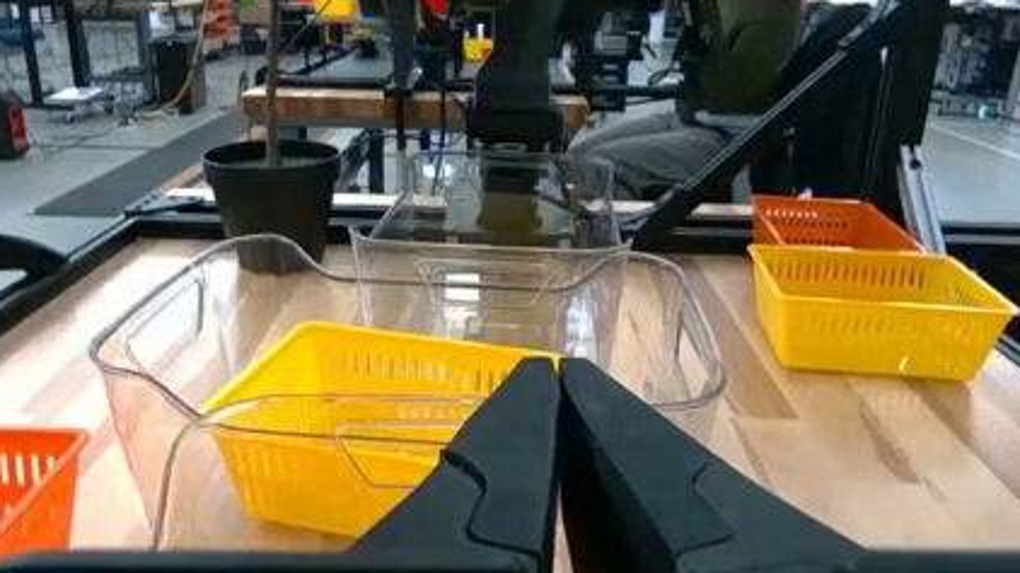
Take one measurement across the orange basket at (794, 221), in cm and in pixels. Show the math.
Actual span ≈ 12.5 cm
Opposite edges: (754, 219), (901, 227)
Apparent span = √((901 − 754)² + (227 − 219)²) = 147 px
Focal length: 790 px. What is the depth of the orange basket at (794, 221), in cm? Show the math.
Depth = focal length × actual span ÷ apparent span = 790 × 12.5 ÷ 147 = 67.2 cm
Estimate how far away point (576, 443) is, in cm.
8.5
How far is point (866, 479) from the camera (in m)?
0.432
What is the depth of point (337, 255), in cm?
77.0
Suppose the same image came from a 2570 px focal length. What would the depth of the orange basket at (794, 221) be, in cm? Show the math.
Depth = focal length × actual span ÷ apparent span = 2570 × 12.5 ÷ 147 = 218.5 cm
